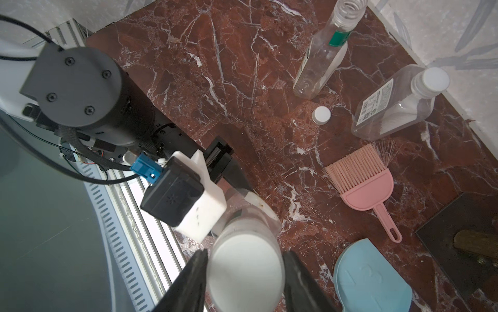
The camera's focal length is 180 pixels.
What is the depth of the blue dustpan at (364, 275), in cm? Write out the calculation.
Real size ≈ 13.8 cm
Endpoints: (333, 275), (399, 275)
Apparent size = 399 - 333 = 66 px
Depth = focal length × real size / apparent size = 180 × 13.8 / 66 = 37.6 cm
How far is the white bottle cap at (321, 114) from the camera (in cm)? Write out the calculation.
Real size ≈ 4.5 cm
Endpoints: (314, 122), (328, 108)
Apparent size = √((328 - 314)² + (122 - 108)²) = 20 px
Depth = focal length × real size / apparent size = 180 × 4.5 / 20 = 40.5 cm
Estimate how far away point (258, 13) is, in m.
0.476
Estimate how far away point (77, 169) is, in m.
0.413
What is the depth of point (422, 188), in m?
0.392
